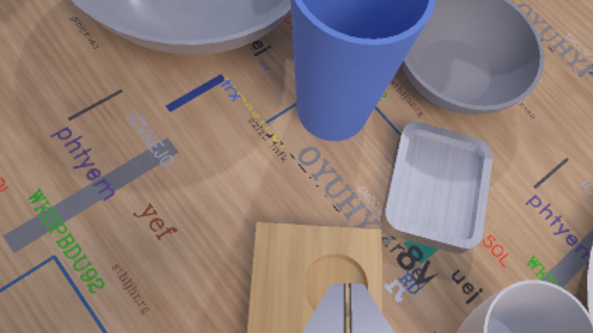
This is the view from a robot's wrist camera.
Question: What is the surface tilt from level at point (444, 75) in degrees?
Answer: 0°

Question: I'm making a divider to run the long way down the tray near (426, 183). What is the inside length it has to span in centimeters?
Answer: 6.5 centimetres

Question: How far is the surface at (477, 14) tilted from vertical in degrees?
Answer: 32°

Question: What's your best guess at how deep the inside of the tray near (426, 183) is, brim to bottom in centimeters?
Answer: 0.8 centimetres

